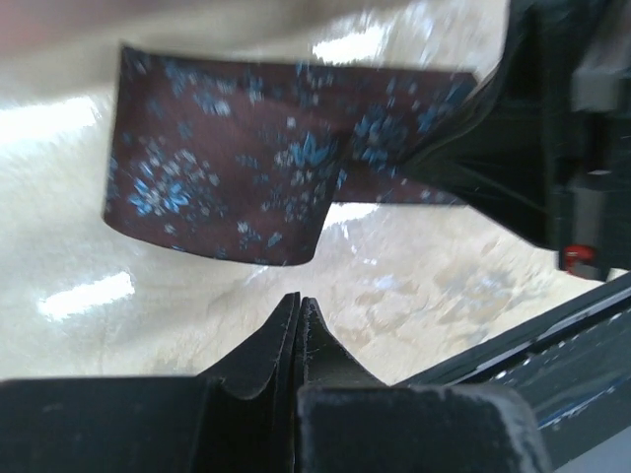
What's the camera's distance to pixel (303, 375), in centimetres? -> 7.4 cm or so.
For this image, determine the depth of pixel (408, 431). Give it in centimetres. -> Around 3.1 cm.
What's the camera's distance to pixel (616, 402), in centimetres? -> Maybe 32.4 cm.
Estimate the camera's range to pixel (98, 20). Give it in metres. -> The camera is 0.162 m from pixel (98, 20).
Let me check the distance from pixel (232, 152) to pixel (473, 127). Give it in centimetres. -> About 8.2 cm.
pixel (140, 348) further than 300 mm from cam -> no
